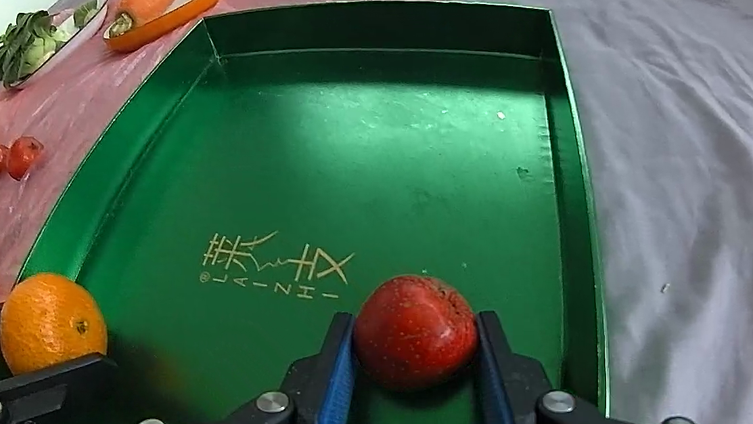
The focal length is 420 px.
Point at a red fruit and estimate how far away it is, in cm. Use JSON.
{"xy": [417, 334], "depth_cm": 9.6}
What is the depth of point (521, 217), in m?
0.15
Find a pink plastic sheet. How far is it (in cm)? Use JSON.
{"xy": [67, 104], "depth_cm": 25.9}
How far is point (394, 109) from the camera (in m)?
0.20
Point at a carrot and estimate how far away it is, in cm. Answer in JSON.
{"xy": [142, 3], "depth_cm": 31.6}
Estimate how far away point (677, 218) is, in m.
0.14
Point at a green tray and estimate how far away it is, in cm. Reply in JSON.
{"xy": [300, 156], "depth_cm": 18.3}
